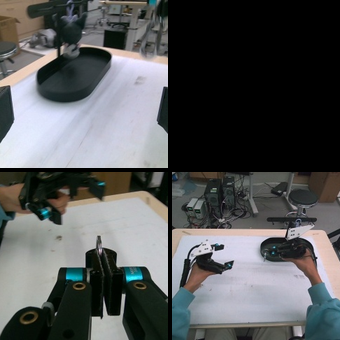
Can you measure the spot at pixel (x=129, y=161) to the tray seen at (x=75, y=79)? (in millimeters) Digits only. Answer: 249
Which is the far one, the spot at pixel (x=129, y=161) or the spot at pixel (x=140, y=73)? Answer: spot at pixel (x=140, y=73)
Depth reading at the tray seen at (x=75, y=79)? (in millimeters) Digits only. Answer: 426
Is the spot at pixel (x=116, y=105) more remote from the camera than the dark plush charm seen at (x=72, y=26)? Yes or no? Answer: No
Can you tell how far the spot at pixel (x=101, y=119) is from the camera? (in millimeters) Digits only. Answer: 303
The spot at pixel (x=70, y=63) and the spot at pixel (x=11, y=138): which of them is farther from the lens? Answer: spot at pixel (x=70, y=63)
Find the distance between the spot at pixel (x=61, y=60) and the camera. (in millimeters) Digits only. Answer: 492
